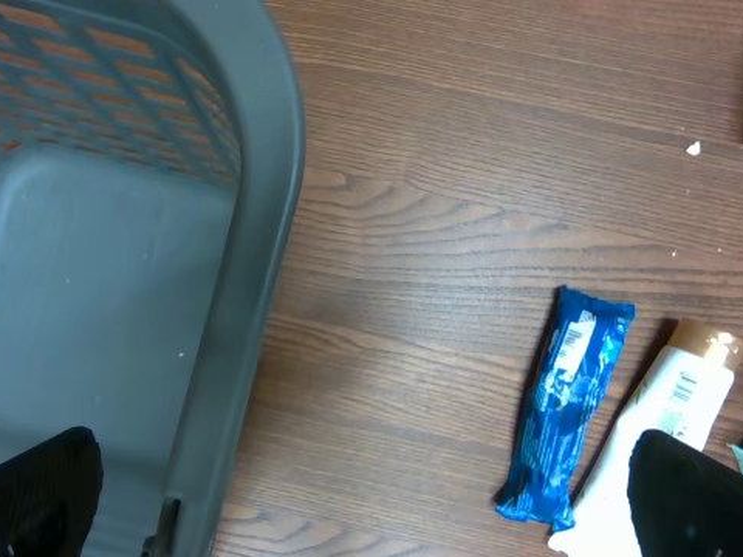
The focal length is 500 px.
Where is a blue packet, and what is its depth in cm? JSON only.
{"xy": [592, 325], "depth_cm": 38.4}
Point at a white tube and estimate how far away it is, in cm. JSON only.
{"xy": [674, 404], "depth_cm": 37.4}
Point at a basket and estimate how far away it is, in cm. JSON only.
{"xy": [82, 124], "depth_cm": 32.7}
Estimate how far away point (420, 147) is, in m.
0.415
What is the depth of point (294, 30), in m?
0.417
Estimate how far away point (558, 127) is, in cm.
41.4
